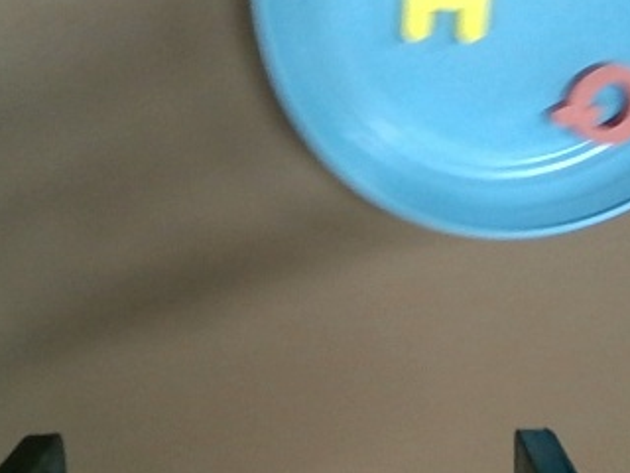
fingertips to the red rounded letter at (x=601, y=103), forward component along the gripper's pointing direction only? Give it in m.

Approx. 0.143 m.

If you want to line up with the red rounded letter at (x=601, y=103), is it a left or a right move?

Right.

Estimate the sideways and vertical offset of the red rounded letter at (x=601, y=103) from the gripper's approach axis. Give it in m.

Right by 0.114 m and up by 0.068 m.

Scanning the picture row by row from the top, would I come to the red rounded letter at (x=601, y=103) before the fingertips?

Yes.

